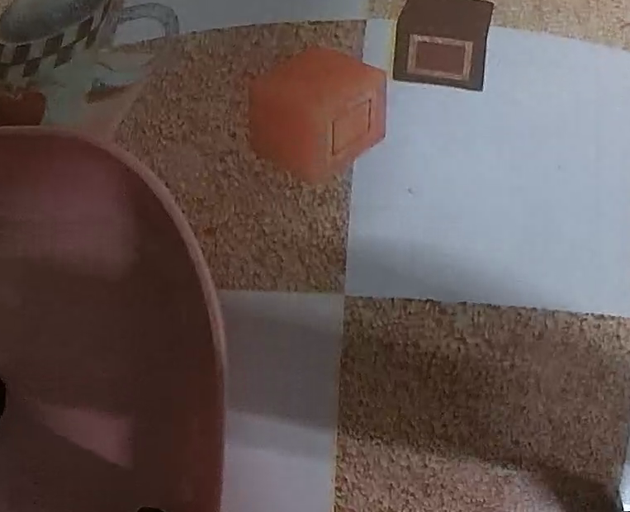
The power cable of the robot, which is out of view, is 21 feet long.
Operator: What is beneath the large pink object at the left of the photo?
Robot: A surface patterned with brown and pale patches is beneath the pink object.
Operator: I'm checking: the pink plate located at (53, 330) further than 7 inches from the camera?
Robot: nope
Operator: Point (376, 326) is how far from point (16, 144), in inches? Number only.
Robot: 4
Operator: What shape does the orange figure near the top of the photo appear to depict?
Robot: A cube
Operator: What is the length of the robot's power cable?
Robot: 21 feet
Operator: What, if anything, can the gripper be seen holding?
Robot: The gripper cannot be seen holding anything.
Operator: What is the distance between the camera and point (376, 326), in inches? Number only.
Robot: 4
